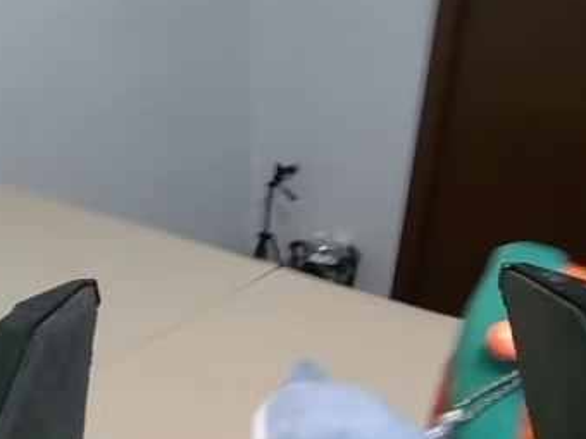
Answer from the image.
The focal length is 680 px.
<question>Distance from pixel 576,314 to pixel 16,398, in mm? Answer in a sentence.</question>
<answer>From pixel 16,398 to pixel 576,314 it is 81 mm.</answer>
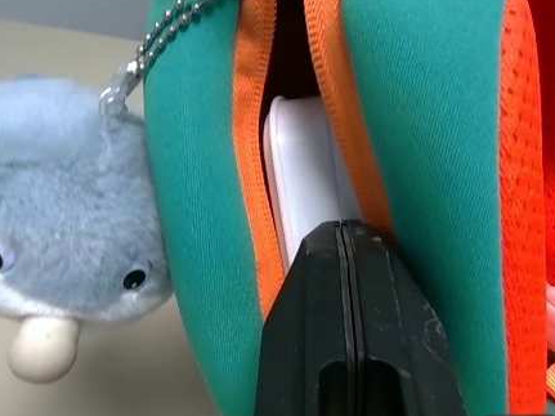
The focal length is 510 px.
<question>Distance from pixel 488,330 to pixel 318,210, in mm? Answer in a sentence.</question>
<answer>From pixel 318,210 to pixel 488,330 it is 47 mm.</answer>
